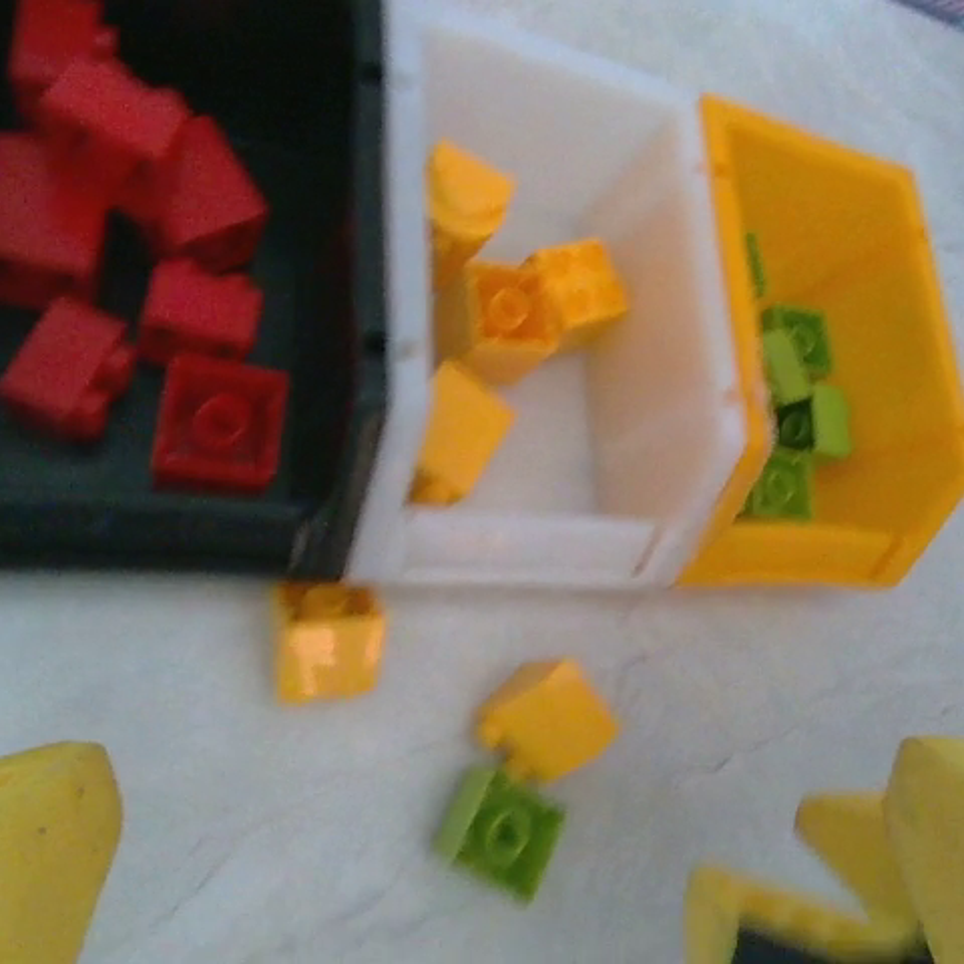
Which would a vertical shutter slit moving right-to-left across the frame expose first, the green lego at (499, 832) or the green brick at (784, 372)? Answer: the green brick
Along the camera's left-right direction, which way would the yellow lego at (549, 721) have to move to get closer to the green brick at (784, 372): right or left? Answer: right
